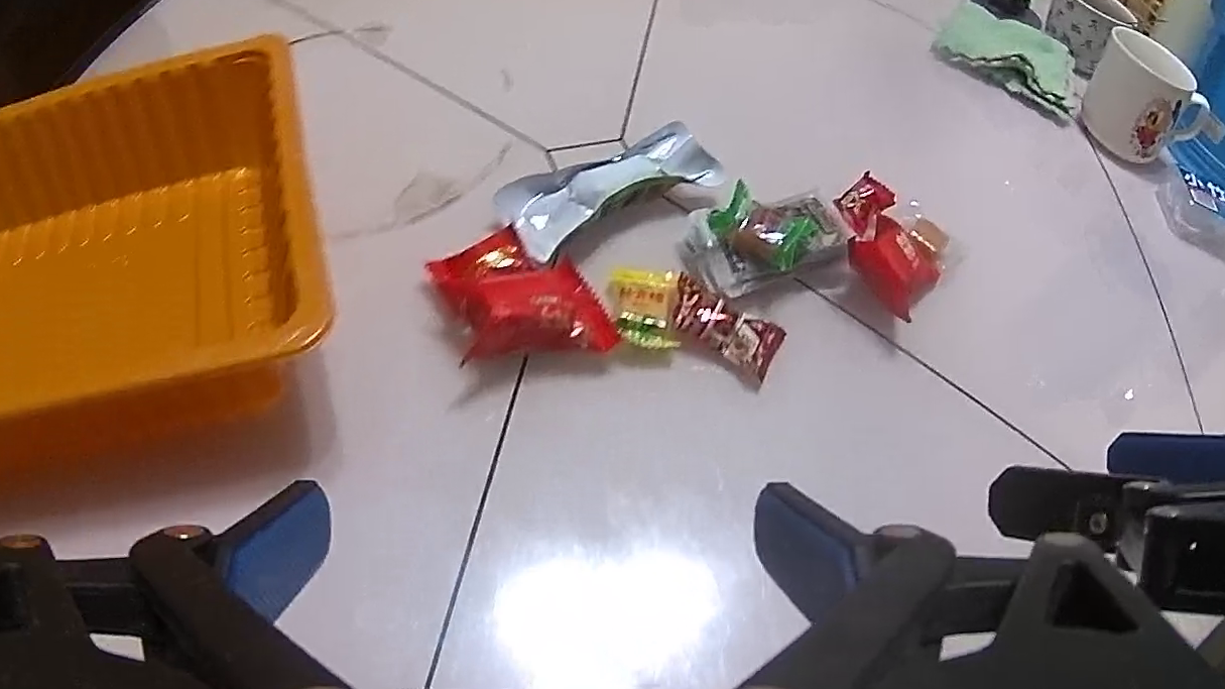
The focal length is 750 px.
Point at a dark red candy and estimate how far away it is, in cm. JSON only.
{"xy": [731, 330], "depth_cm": 31.5}
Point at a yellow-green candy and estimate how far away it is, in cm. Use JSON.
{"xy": [642, 310], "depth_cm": 32.1}
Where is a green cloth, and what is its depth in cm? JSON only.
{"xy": [1012, 54], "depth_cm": 48.2}
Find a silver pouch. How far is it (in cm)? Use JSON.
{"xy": [604, 181], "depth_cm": 36.1}
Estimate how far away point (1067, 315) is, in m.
0.351
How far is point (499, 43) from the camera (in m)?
0.487
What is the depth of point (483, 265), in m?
0.327
